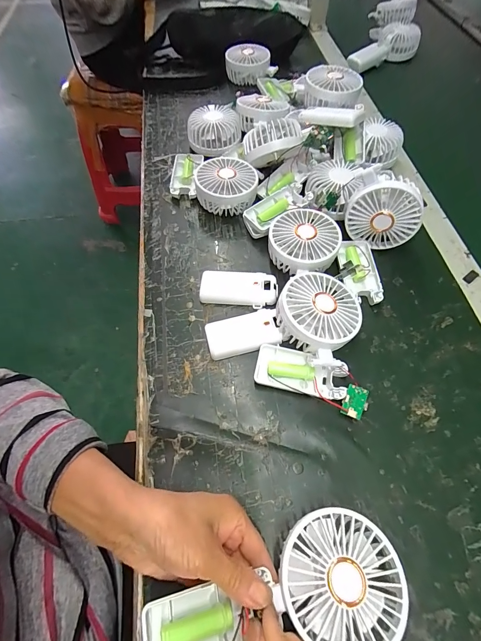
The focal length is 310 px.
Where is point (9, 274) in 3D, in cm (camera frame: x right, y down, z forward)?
(-107.7, -21.5, 145.8)

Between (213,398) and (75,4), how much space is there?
1208 millimetres

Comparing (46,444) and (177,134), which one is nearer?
(46,444)

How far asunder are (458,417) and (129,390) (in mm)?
966

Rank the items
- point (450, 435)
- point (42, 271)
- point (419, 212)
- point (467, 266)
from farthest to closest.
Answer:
point (42, 271) > point (467, 266) > point (419, 212) > point (450, 435)

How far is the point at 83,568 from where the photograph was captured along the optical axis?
0.998 ft

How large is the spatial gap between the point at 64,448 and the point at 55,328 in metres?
1.233

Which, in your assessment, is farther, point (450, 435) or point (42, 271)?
point (42, 271)

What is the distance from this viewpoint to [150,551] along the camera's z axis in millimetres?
209

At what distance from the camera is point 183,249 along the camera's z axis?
0.425m

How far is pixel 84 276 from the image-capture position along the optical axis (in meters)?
1.410

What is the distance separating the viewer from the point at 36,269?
146.1 cm

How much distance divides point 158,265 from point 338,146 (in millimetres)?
341

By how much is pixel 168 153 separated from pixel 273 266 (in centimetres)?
30.1

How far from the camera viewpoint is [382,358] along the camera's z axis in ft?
1.149

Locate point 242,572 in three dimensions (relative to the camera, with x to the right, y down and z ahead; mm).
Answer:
(1, 176, 218)

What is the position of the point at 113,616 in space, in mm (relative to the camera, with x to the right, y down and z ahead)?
(-119, 277, 293)

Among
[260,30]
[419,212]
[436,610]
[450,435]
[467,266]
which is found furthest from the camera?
[260,30]

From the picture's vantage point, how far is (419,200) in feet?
1.183

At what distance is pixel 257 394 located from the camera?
0.327 m

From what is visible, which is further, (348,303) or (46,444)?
(348,303)

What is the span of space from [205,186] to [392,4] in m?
0.840

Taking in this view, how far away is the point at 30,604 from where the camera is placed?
0.267 metres
